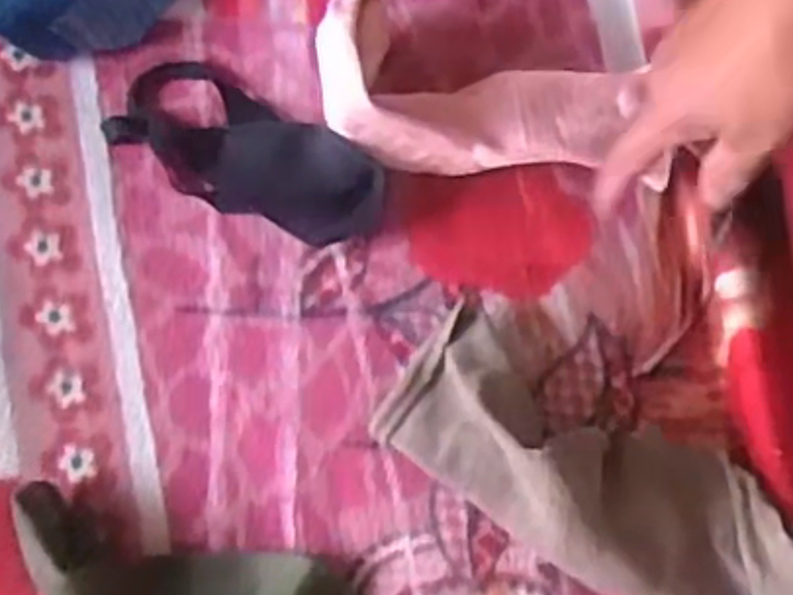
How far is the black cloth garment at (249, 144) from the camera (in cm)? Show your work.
Edge pixels: (130, 87), (379, 225)
Actual size: about 14.5 cm
Apparent size = sqrt((379 - 130)^2 + (225 - 87)^2) = 285 px
Focal length: about 1090 px
Depth = focal length * actual size / apparent size = 1090 * 14.5 / 285 = 55.5 cm
